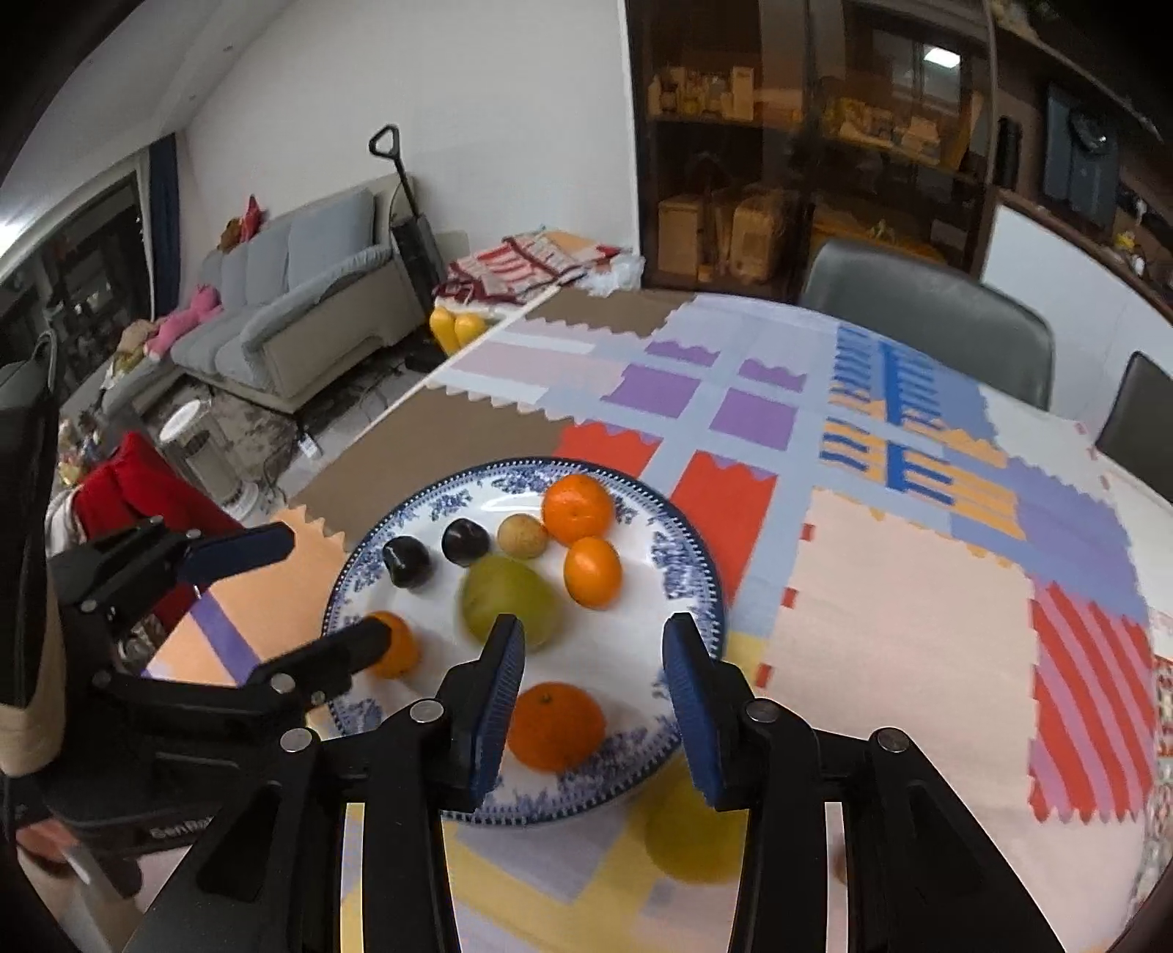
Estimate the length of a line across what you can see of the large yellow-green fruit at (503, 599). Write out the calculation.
Physical span ≈ 4.6 cm
Endpoints: (460, 593), (561, 609)
Span in pixels = √((561 - 460)² + (609 - 593)²) = 102 px
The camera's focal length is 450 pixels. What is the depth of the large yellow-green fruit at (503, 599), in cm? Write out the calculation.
Depth = focal length × physical span / span in pixels = 450 × 4.6 / 102 = 20.3 cm
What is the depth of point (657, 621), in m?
0.219
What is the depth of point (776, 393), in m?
0.355
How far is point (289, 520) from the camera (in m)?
0.290
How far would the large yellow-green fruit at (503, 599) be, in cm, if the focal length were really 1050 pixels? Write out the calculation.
Depth = focal length × physical span / span in pixels = 1050 × 4.6 / 102 = 47.4 cm
